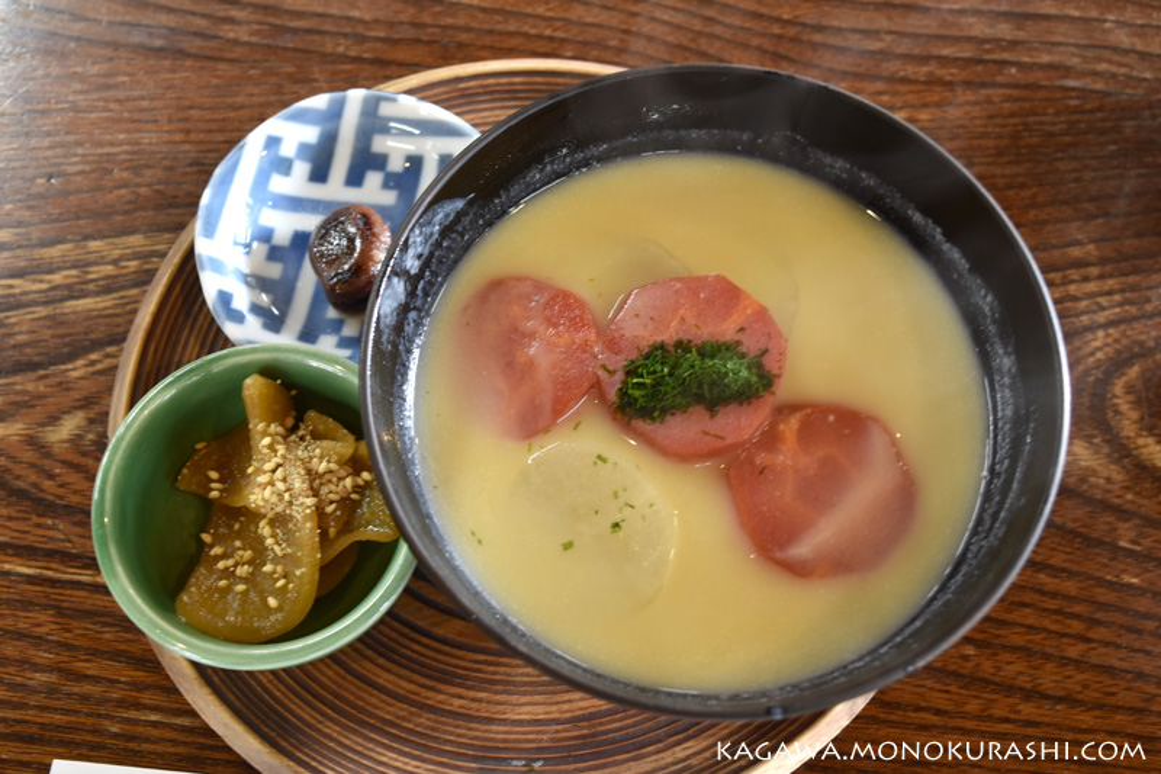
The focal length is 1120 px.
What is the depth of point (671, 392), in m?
0.225
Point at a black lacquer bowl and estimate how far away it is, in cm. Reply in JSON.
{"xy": [830, 159], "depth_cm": 24.7}
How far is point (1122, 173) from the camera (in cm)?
29.6
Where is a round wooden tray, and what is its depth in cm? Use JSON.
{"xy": [423, 635], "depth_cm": 25.6}
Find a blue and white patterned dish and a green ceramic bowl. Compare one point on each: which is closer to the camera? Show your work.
Blue and white patterned dish: pixel (301, 196), depth ≈ 29.7 cm
Green ceramic bowl: pixel (177, 516), depth ≈ 25.7 cm
Compare the depths: 25.7 < 29.7
Closer to the camera: green ceramic bowl
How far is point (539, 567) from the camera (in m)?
0.228
